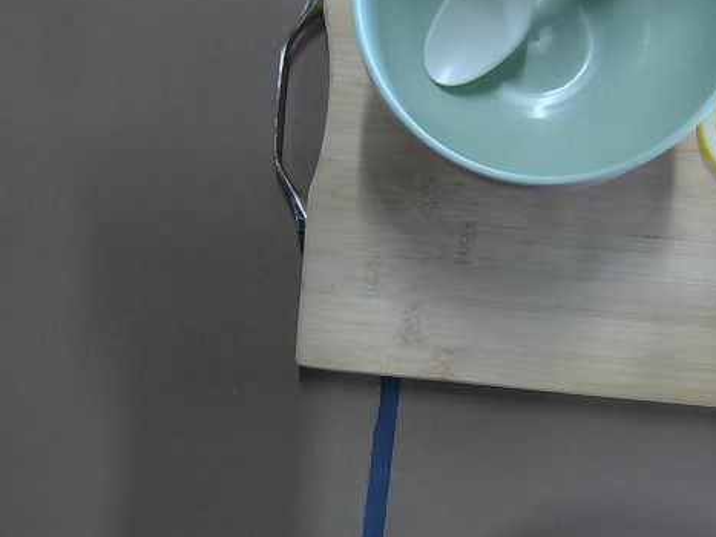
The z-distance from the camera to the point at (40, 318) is 0.342 metres.
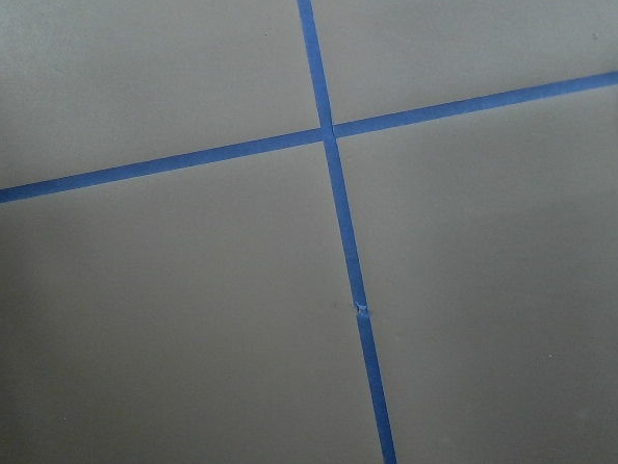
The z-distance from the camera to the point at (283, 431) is 0.371 metres.
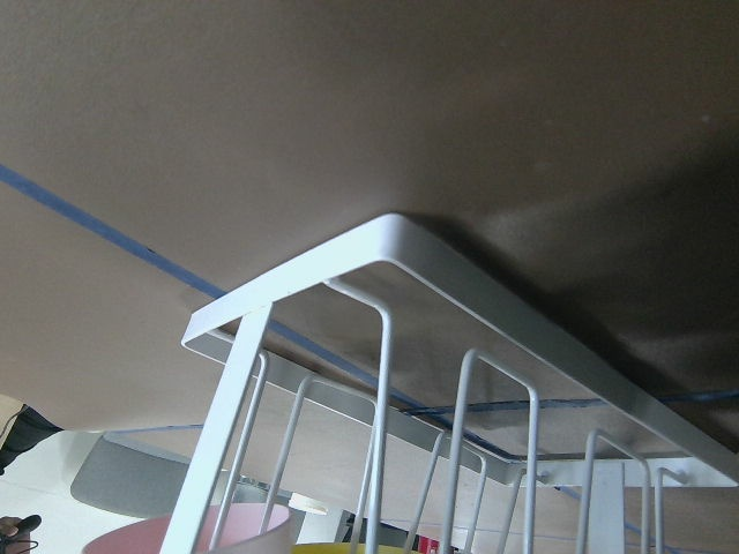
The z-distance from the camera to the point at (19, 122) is 0.140 metres.
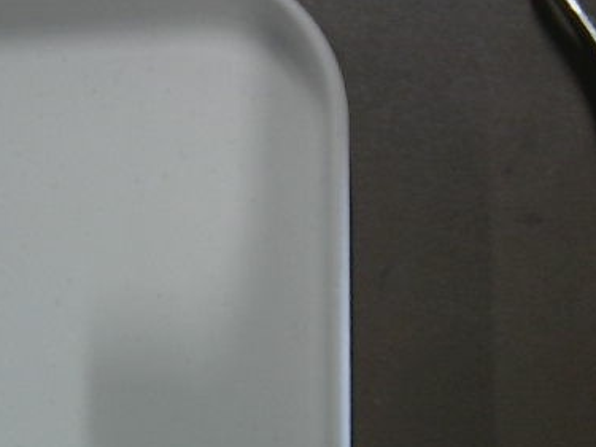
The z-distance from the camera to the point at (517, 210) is 0.151 metres.
